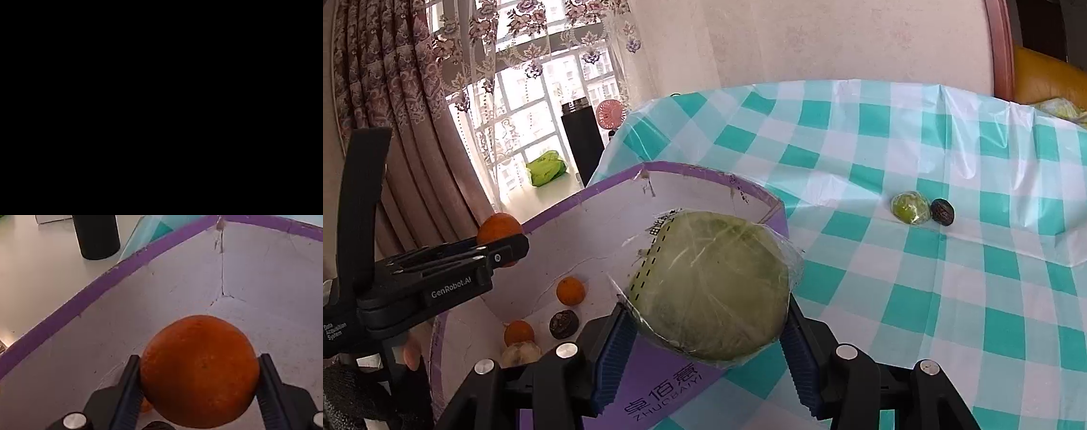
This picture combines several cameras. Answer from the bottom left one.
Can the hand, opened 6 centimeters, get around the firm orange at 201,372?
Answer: Yes
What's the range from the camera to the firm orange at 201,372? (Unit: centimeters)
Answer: Approx. 9.8 centimeters
